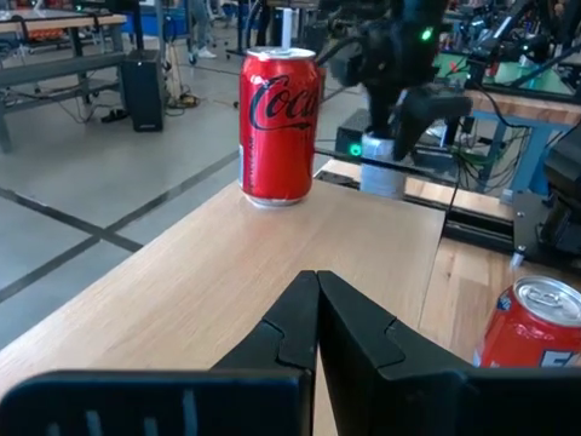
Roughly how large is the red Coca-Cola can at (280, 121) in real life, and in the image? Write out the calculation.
True size ≈ 11.1 cm
Opposite edges: (280, 49), (280, 205)
Apparent size = 205 − 49 = 156 px
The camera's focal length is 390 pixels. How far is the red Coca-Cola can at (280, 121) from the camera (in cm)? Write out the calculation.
Depth = focal length × true size / apparent size = 390 × 11.1 / 156 = 27.8 cm
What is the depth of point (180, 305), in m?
0.242
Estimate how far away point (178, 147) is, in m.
3.086
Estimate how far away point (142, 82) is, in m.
3.240
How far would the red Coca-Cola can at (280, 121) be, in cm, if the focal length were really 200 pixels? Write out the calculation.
Depth = focal length × true size / apparent size = 200 × 11.1 / 156 = 14.2 cm
